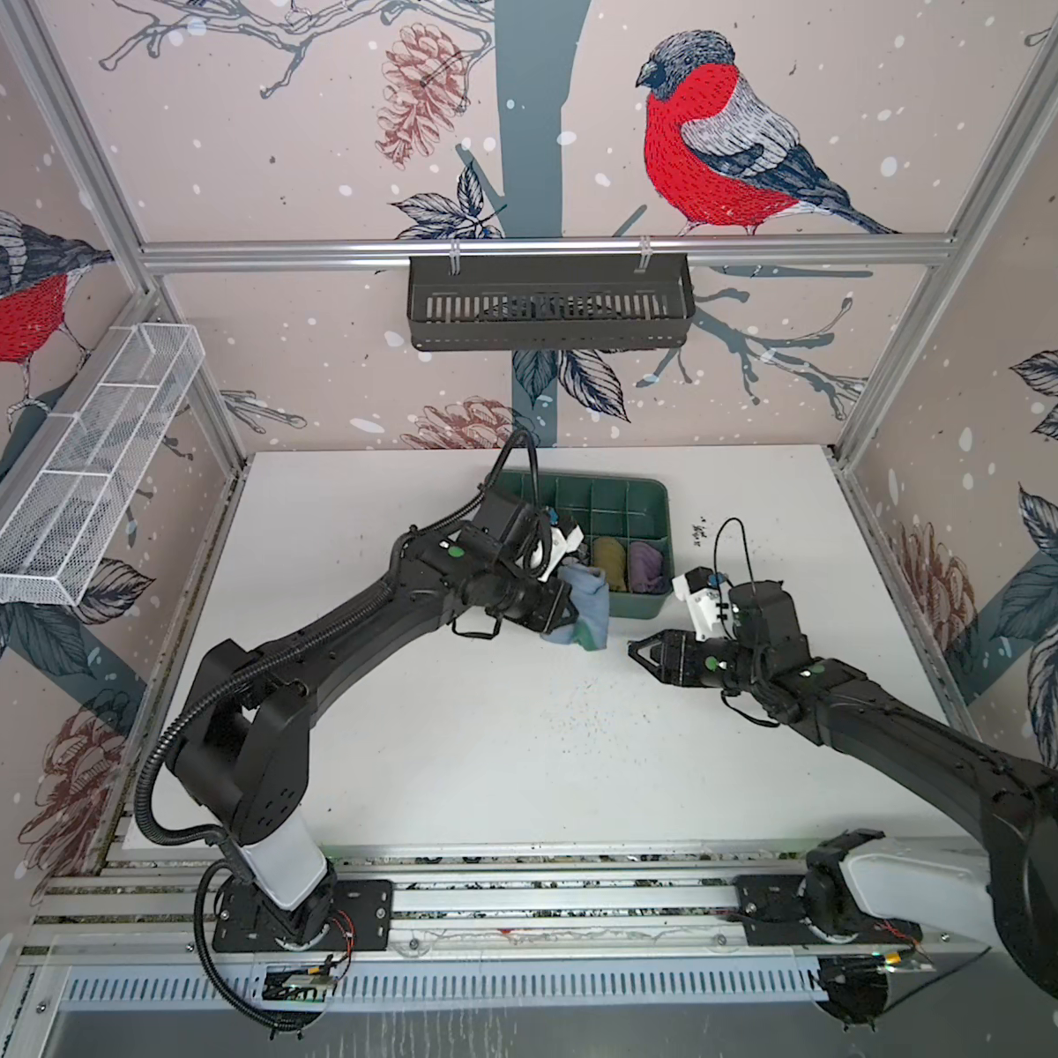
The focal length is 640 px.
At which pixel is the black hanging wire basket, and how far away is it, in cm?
(490, 301), 107.5 cm
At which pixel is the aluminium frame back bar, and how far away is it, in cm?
(938, 256), 93.6 cm
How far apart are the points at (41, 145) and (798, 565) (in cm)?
122.4
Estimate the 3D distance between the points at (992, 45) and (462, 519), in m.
0.851
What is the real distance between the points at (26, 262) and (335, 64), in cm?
44.2
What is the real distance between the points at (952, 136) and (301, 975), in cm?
130.7
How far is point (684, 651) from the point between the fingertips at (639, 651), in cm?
10.9
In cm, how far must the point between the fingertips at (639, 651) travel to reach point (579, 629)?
11.0
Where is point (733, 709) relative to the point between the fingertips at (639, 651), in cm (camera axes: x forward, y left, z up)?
-10.9, -8.8, -4.4
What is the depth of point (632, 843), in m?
0.812
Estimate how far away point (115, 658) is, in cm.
90.7
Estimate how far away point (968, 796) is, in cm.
47.0
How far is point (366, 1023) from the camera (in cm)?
68.4
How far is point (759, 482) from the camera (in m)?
1.193
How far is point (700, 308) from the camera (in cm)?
104.3
